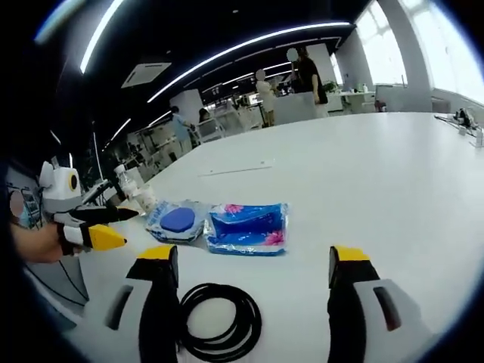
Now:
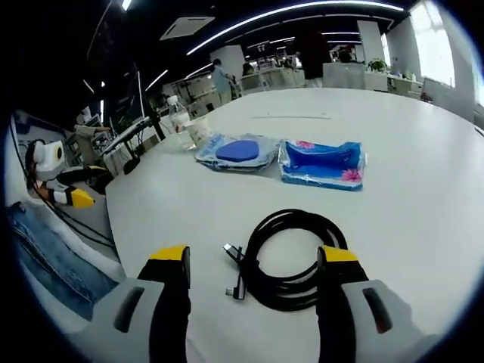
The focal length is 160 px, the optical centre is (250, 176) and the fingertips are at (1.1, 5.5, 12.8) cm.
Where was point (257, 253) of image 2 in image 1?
[187, 319]
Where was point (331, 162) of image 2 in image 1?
[256, 226]
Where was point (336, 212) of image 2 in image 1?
[256, 280]
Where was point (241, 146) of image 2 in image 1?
[180, 215]
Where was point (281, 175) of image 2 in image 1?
[208, 246]
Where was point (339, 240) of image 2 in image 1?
[255, 309]
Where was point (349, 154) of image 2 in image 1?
[272, 217]
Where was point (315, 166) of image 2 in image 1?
[240, 233]
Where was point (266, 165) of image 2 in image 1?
[194, 237]
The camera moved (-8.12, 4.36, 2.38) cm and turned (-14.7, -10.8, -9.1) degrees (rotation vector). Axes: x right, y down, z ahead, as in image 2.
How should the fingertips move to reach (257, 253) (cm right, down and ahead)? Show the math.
Match in image 1: (187, 319)
Lens distortion: too large to triangulate
Depth ≈ 15.4 cm
Right of the camera ≈ 0.8 cm
Down from the camera ≈ 8.1 cm
From the fingertips = (right, down, depth) - fingertips = (0.8, 8.1, 15.4) - (1.1, 5.5, 12.8) = (-0.3, 2.6, 2.6) cm
Between the fingers? no
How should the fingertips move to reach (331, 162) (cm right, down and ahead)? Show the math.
Match in image 1: (256, 226)
Lens distortion: too large to triangulate
Depth ≈ 22.6 cm
Right of the camera ≈ 12.7 cm
Down from the camera ≈ -2.2 cm
From the fingertips = (right, down, depth) - fingertips = (12.7, -2.2, 22.6) - (1.1, 5.5, 12.8) = (11.6, -7.7, 9.8) cm
Between the fingers? no
